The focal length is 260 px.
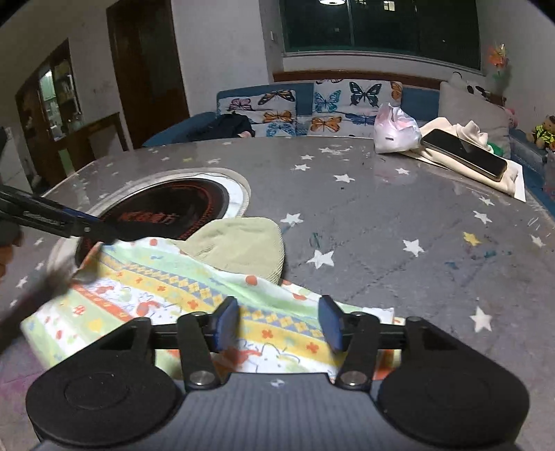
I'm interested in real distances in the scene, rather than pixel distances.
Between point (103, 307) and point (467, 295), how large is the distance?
0.959 feet

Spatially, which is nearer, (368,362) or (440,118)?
(368,362)

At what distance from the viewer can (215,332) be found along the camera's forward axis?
0.088 meters

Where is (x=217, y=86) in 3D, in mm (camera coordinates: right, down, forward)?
(-507, -1295, 1856)

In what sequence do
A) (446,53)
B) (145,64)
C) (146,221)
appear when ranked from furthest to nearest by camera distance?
(145,64), (446,53), (146,221)

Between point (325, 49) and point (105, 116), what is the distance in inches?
98.28

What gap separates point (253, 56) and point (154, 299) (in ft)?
6.911

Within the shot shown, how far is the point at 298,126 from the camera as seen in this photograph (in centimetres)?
169.0

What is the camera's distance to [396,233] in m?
0.236

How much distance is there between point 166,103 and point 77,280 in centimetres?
262.1

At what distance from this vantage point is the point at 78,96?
2.103 m

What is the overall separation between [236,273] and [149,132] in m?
2.948

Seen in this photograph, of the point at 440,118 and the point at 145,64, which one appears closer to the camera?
the point at 440,118

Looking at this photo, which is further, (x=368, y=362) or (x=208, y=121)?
(x=208, y=121)

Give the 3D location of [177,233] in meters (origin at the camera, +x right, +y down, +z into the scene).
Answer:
(-0.118, -0.007, 0.286)

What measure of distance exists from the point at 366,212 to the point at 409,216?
4.9 centimetres

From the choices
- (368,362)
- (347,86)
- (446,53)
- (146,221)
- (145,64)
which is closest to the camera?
(368,362)

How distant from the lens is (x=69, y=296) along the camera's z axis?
0.593ft

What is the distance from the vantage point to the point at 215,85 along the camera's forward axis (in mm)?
1851

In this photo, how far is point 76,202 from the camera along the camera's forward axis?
1.402 ft

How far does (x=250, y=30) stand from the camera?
1.511 meters

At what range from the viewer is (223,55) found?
5.493 feet

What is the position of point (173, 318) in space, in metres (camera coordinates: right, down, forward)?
(-0.069, 0.052, 0.157)
